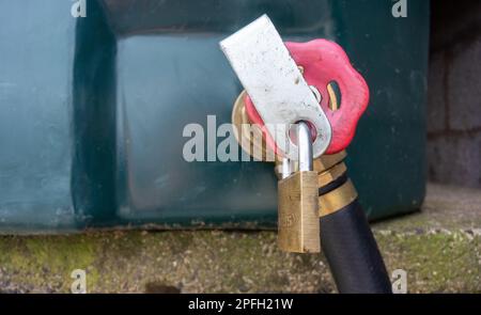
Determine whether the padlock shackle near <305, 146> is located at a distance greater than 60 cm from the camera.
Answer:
no
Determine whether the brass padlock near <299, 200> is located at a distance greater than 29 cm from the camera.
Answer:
yes
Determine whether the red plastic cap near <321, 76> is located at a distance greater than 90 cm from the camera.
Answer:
no
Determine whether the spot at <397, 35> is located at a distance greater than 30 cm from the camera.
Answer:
yes
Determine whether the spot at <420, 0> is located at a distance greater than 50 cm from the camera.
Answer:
yes
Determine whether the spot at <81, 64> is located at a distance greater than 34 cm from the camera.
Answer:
yes
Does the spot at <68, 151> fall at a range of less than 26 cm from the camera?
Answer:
no
